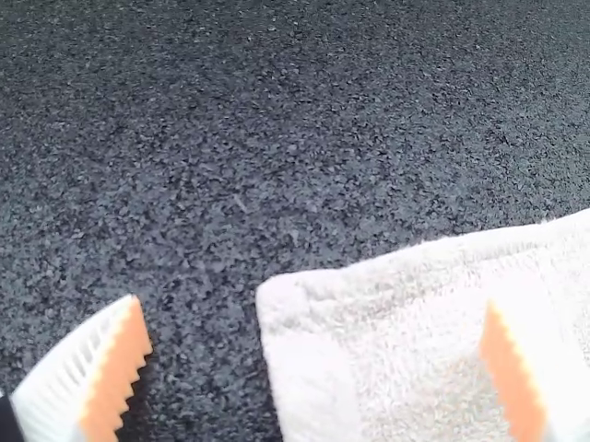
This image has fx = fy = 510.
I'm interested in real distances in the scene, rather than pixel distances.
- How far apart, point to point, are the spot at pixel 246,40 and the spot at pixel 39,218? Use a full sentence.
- The spot at pixel 39,218 lies at a distance from the spot at pixel 246,40 of about 9.2 cm.
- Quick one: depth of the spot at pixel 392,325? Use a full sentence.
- The range from the camera to the spot at pixel 392,325 is 12.0 cm.
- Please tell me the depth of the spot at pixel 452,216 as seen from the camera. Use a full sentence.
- The spot at pixel 452,216 lies at roughly 14.3 cm from the camera.
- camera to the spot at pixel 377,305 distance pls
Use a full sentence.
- The photo places the spot at pixel 377,305 at a depth of 11.9 cm.
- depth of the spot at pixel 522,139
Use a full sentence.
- The depth of the spot at pixel 522,139 is 16.4 cm.
